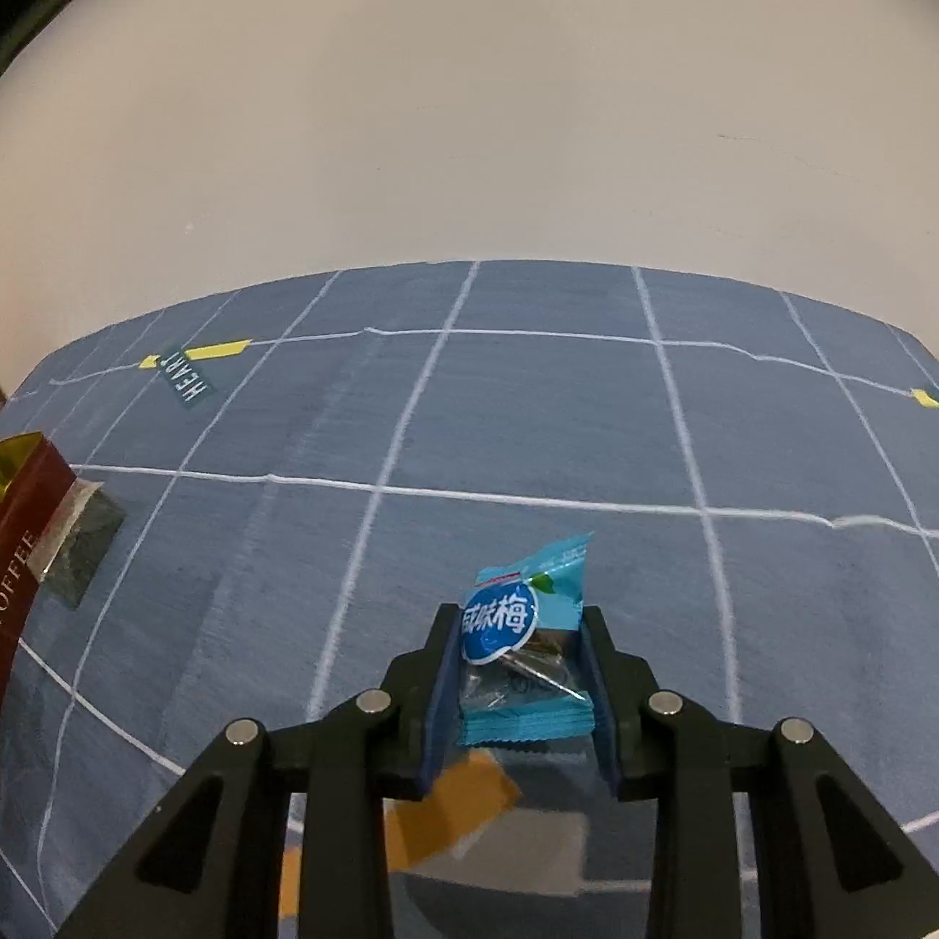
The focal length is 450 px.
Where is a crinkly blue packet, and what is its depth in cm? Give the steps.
Location: (526, 635)
Opposite edges: (462, 641), (578, 639)
Span in the image = √((578 - 462)² + (641 - 639)²) = 116 px
Actual span ≈ 2.8 cm
Distance = focal length × actual span / span in the image = 450 × 2.8 / 116 = 10.9 cm
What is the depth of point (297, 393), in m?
0.217
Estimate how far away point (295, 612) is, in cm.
13.4
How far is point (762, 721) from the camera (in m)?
0.105
